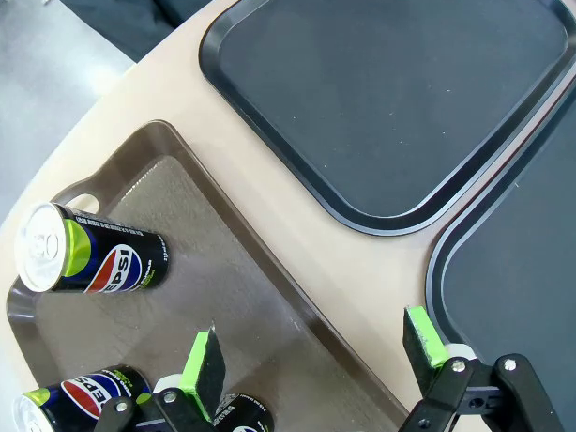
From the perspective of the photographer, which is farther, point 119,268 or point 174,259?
point 174,259

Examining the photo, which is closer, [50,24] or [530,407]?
[530,407]

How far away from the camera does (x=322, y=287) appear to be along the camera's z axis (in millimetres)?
240

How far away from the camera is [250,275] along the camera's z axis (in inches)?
9.74

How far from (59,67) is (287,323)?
5.311 feet

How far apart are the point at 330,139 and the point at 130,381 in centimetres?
24.9

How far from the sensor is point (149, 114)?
0.946 ft

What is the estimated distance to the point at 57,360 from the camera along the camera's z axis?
0.271 metres

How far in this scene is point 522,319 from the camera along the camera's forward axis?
0.207 meters

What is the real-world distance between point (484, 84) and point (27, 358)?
0.507 m

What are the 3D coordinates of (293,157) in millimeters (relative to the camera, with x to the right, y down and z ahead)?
(4, -45, 255)

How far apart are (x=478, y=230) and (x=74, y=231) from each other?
0.264m

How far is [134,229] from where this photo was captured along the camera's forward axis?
0.737ft

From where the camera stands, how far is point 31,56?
1267mm

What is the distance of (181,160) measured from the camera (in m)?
0.272

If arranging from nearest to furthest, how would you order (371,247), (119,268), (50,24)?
1. (119,268)
2. (371,247)
3. (50,24)

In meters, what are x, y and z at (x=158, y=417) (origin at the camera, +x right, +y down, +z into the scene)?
(-0.039, 0.059, 0.082)

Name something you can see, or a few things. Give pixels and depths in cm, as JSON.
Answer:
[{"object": "brown tray", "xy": [226, 299], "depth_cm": 24.8}]
